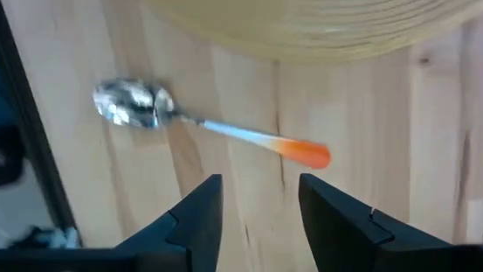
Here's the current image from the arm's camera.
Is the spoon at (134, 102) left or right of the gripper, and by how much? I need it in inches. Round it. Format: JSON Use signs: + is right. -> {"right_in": -3}
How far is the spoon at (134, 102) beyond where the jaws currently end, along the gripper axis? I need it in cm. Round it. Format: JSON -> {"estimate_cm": 10}
